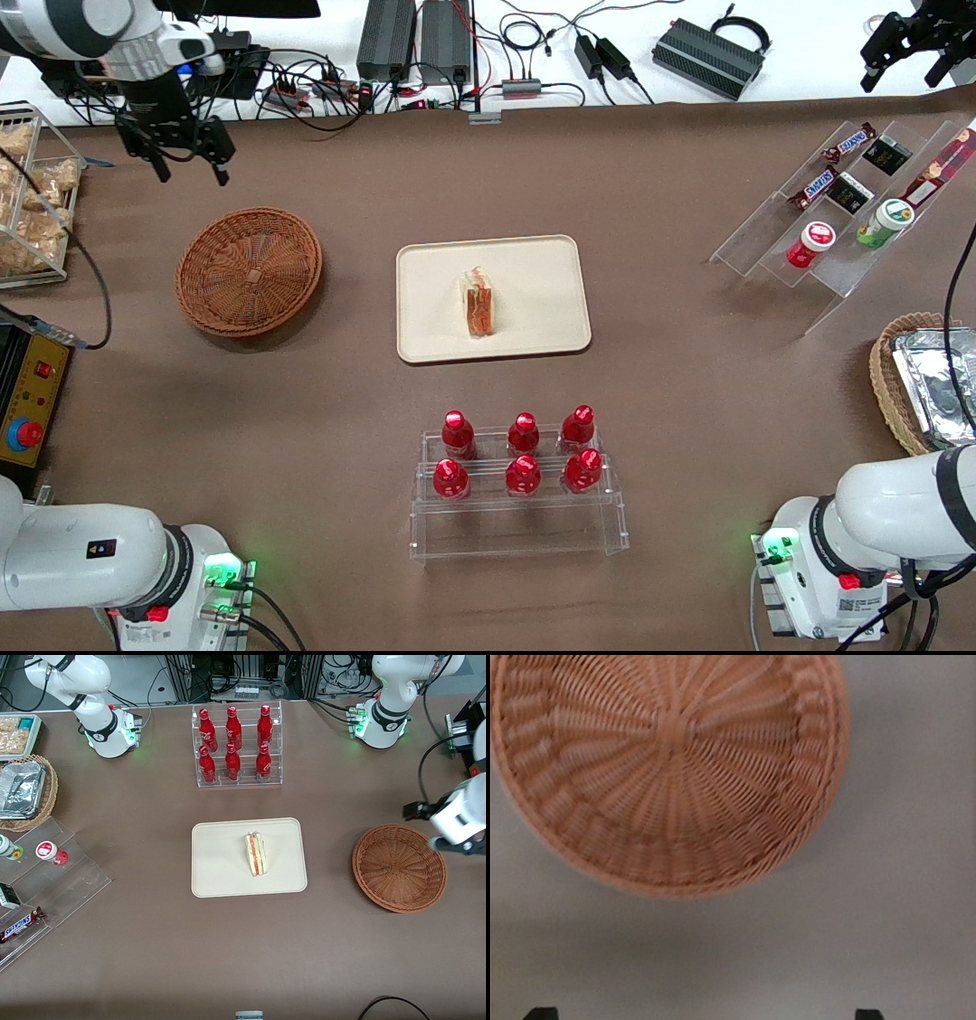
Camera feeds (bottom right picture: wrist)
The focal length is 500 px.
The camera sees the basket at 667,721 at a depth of 0.448 metres.
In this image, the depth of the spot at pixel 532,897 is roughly 0.533 metres.
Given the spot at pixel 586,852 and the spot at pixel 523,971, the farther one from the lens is the spot at pixel 523,971.
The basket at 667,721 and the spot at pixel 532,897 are 0.241 metres apart.
